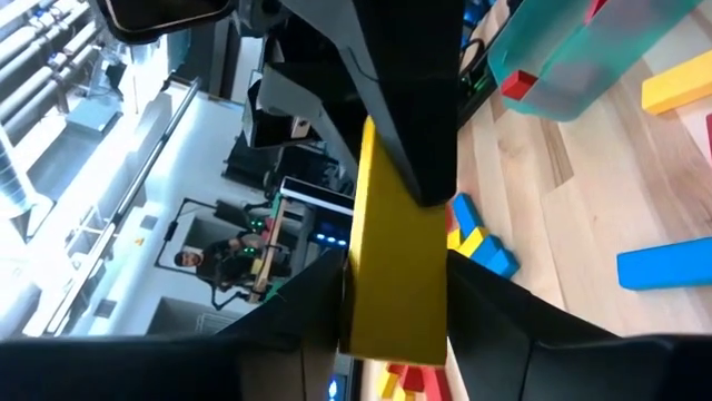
What is the true 3D distance from point (446, 313) to point (134, 126) in cm?
approximately 440.2 centimetres
Can you measure point (521, 254) to point (599, 182) in cm?
approximately 10.5 centimetres
What is the distance between the camera and point (124, 121) in cm?
approximately 358.1 centimetres
